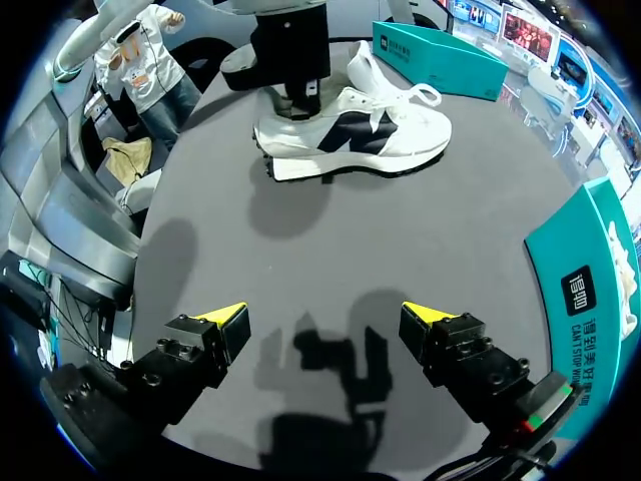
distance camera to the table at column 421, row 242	9.1 inches
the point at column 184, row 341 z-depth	2.4 inches
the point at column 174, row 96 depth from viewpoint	30.7 inches
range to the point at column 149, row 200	24.7 inches
